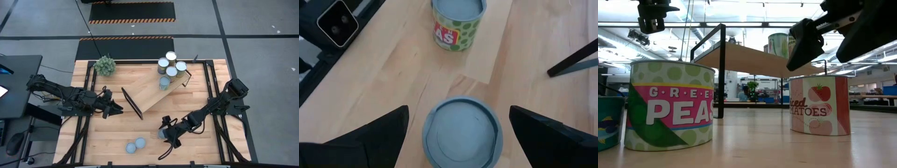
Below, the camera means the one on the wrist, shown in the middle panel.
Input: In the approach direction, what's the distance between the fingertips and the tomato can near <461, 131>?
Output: about 1.2 cm
